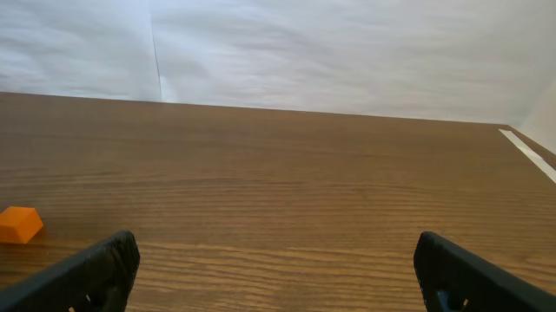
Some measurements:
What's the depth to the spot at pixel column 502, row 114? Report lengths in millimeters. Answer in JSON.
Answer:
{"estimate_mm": 653}
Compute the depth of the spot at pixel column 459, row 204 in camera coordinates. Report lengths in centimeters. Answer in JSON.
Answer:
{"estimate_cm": 40.9}
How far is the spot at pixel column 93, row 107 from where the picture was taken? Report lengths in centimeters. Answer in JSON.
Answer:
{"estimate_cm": 58.0}
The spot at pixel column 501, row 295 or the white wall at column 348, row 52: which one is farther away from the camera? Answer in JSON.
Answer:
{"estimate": "white wall at column 348, row 52"}
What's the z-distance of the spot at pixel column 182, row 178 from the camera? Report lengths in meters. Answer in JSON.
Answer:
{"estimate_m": 0.408}
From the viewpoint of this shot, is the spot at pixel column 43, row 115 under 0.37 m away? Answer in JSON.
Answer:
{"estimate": false}
